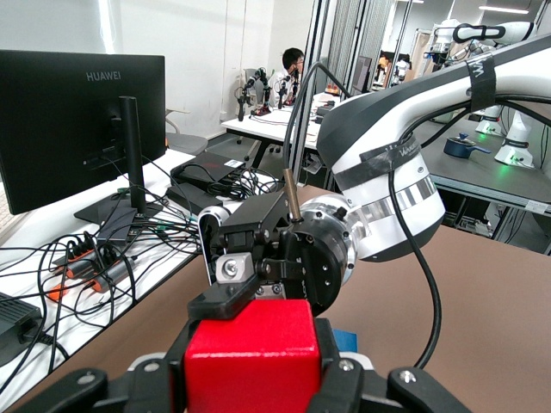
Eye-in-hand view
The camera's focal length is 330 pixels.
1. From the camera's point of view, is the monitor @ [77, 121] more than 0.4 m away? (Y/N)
Y.
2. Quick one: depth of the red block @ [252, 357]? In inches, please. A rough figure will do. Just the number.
4
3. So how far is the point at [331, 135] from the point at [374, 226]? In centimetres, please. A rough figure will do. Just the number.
12
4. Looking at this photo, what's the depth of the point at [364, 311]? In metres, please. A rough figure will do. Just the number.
0.75
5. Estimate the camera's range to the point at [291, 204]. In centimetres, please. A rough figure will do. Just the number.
29
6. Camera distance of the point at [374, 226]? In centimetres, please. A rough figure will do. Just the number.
40
